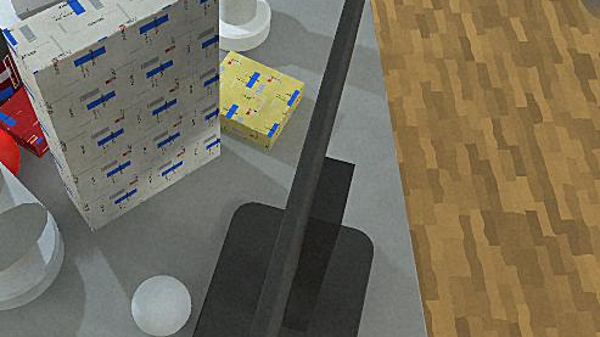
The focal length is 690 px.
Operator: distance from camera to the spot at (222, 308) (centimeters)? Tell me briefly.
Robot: It's 75.9cm away.
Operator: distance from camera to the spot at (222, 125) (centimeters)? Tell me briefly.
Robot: It's 88.3cm away.
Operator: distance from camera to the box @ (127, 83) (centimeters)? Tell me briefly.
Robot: It's 62.9cm away.
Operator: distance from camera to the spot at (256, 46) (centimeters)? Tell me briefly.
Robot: It's 95.9cm away.
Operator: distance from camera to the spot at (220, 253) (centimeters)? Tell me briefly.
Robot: It's 79.1cm away.
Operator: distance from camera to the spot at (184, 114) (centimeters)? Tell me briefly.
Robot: It's 73.8cm away.
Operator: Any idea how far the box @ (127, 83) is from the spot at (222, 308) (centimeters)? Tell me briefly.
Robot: That's roughly 27.5cm.
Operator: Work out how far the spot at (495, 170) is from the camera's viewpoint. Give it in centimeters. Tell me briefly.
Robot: That's 166.3cm.
